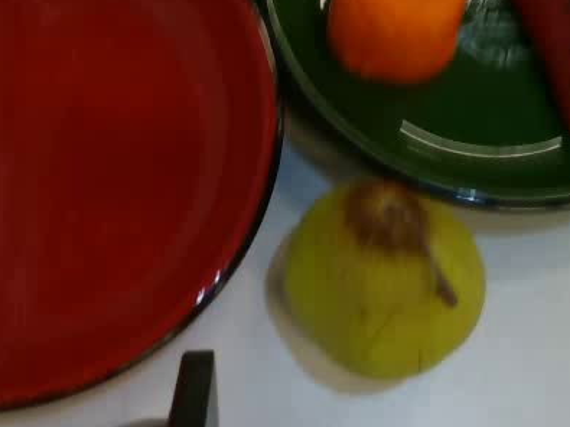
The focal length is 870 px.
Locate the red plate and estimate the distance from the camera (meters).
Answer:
[15, 134], 0.389 meters

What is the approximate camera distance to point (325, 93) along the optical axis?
0.390 meters

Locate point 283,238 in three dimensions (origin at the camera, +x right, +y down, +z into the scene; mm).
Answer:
(-1, 11, 387)

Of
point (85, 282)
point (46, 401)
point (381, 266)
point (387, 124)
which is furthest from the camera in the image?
point (387, 124)

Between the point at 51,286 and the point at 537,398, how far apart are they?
21.0 centimetres

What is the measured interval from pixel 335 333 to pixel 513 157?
0.129 meters

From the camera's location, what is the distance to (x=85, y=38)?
0.404 meters

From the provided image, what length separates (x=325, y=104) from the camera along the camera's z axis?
376mm

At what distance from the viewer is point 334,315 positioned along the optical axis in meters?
0.326

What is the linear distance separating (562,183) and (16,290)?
23.7 cm

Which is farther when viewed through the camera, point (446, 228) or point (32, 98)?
point (32, 98)

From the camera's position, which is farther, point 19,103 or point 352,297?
point 19,103

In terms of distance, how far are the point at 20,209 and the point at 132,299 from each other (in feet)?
0.214

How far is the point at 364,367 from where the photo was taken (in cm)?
33.5

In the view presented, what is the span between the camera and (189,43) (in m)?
0.397

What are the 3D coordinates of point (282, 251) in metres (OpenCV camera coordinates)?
(-0.001, 0.017, 0.385)

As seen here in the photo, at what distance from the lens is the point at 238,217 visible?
356mm

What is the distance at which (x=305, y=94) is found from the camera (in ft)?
1.233

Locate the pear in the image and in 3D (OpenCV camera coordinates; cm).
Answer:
(383, 279), at (3.4, 2.3, 30.6)
